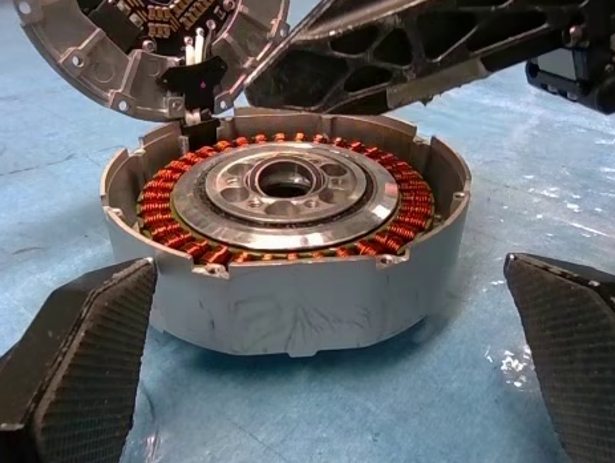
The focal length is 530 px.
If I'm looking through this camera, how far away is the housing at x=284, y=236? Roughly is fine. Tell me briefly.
Depth: 5 inches.
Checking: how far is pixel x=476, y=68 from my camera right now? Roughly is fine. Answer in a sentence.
Pixel x=476, y=68 sits about 4 inches away.
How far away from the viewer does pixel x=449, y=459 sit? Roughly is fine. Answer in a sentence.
Pixel x=449, y=459 sits about 4 inches away.
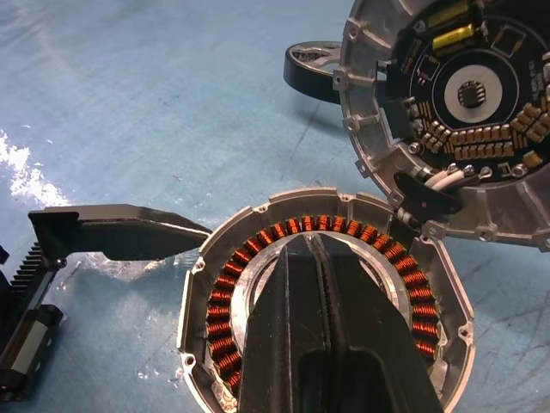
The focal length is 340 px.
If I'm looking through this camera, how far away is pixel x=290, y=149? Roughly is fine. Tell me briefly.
Depth: 9 inches.
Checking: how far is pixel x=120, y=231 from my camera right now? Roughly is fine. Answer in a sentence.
Pixel x=120, y=231 sits about 6 inches away.
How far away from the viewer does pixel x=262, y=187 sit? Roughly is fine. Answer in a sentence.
Pixel x=262, y=187 sits about 8 inches away.
